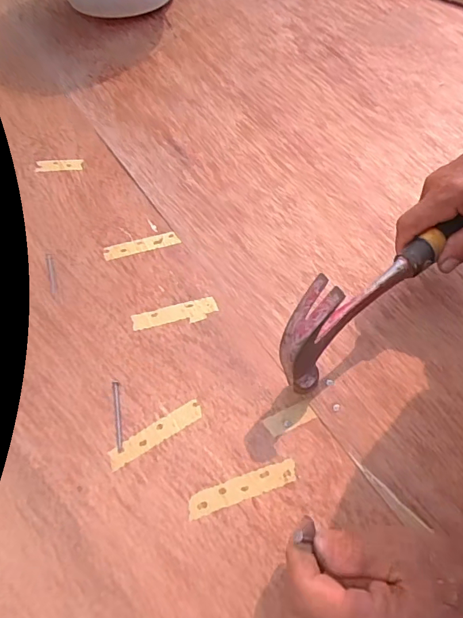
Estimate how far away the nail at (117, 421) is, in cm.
35.0
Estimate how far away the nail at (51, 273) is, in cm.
42.2
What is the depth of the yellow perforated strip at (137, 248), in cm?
44.0
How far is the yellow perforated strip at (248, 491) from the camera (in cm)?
32.3
